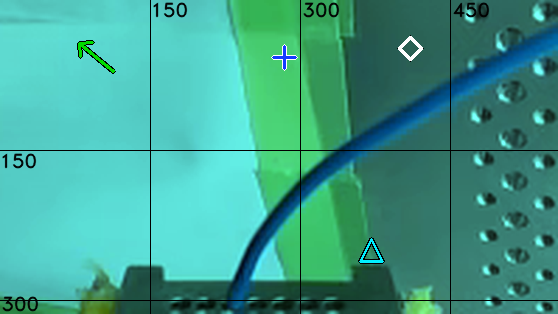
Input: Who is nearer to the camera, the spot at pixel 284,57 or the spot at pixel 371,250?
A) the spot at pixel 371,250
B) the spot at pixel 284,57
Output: B) the spot at pixel 284,57
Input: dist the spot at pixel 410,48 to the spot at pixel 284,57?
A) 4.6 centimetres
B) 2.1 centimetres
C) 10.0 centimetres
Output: A) 4.6 centimetres
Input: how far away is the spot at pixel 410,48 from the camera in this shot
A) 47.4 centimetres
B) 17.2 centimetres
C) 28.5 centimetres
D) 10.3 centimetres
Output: C) 28.5 centimetres
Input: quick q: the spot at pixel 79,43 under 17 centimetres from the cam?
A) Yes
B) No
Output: B) No
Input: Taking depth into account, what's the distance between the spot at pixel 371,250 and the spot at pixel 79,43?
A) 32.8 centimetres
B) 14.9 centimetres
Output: B) 14.9 centimetres
